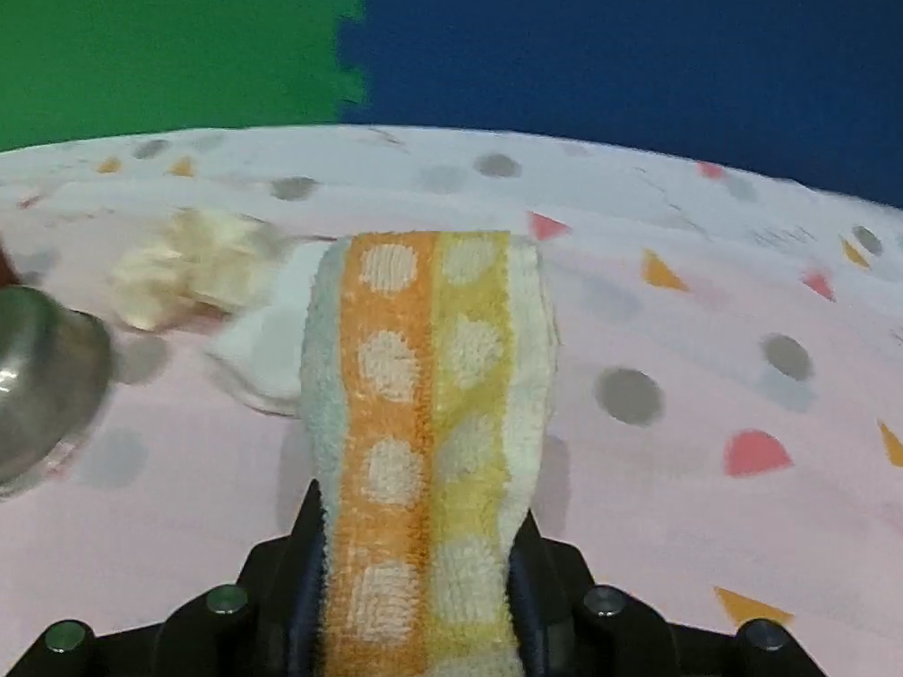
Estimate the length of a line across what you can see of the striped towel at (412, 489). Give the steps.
Physical size ≈ 3.9 cm
Edges: (320, 487), (534, 493)
Size in pixels = √((534 − 320)² + (493 − 487)²) = 214 px
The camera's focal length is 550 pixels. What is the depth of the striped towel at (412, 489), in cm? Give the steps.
Distance = focal length × physical size ÷ size in pixels = 550 × 3.9 ÷ 214 = 10.0 cm
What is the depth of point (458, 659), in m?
0.078
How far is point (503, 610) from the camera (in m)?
0.083
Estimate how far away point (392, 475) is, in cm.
9.9
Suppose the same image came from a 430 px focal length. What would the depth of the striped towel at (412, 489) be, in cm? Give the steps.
Distance = focal length × physical size ÷ size in pixels = 430 × 3.9 ÷ 214 = 7.8 cm
